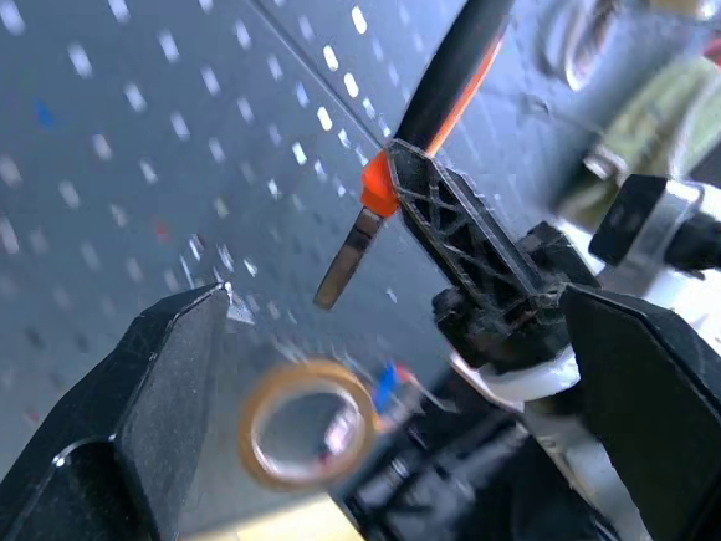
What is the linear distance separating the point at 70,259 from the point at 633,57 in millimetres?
655

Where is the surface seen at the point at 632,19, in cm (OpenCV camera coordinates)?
(28.8, -26.7, 52.2)

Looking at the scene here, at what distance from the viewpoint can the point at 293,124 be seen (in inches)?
10.65

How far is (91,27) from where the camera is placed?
17.7cm

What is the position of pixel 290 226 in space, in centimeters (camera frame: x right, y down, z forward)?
(-4.5, -2.8, 31.2)

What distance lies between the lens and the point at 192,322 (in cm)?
8.6

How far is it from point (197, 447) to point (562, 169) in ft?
2.107

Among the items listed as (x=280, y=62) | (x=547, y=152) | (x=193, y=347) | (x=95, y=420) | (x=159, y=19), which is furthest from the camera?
(x=547, y=152)

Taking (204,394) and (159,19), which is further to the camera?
(159,19)

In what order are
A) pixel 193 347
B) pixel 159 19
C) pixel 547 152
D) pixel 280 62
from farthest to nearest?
1. pixel 547 152
2. pixel 280 62
3. pixel 159 19
4. pixel 193 347

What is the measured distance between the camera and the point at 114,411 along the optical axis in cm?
6.2

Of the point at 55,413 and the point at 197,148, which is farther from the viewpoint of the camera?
the point at 197,148

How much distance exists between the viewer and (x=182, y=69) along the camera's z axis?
0.683 ft

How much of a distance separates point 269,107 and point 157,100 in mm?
60

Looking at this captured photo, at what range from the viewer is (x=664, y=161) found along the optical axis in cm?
60.9

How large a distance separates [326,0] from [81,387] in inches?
9.10

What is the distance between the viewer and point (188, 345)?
3.28 inches

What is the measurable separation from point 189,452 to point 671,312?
0.086 m

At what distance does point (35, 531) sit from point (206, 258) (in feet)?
0.755

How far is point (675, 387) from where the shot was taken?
71 millimetres

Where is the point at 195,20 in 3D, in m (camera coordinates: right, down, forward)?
(-0.068, -0.103, 0.201)

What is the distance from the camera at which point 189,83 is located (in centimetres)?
21.4

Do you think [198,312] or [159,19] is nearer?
[198,312]
